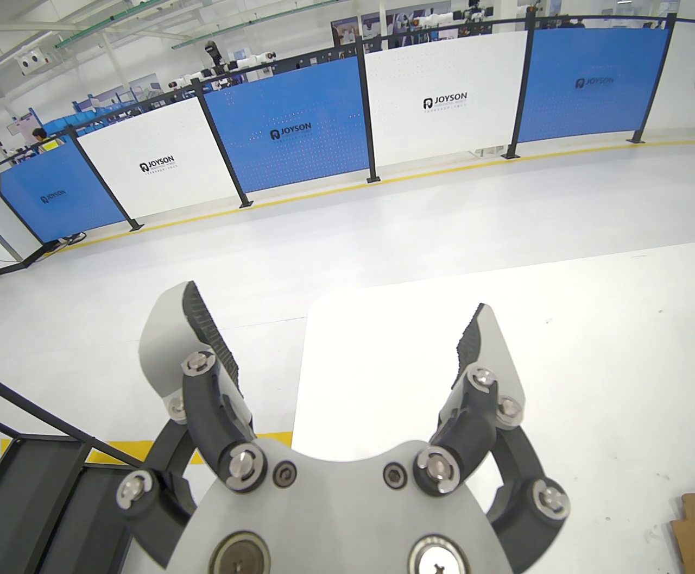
- Where along the depth axis is the spot at pixel (595, 54), counting from the camera? A rough figure will do. Tell me briefly.
- 6ft, roughly.
- How far is the spot at pixel (213, 204) from the spot at pixel (146, 280)? A rough figure will do. Tell me briefly.
- Just about 4ft.
- So which is further, the spot at pixel (303, 91) or the spot at pixel (213, 204)? Answer in a sentence.
- The spot at pixel (213, 204) is deeper.
- What distance is there between the spot at pixel (458, 155) and the spot at pixel (153, 148)? A rough figure will do. Answer in a sentence.
- They're about 10ft apart.
- Where along the depth axis is the spot at pixel (153, 148), counting from the camera? A rough figure will do. Tell me briefly.
- Somewhere near 8ft.
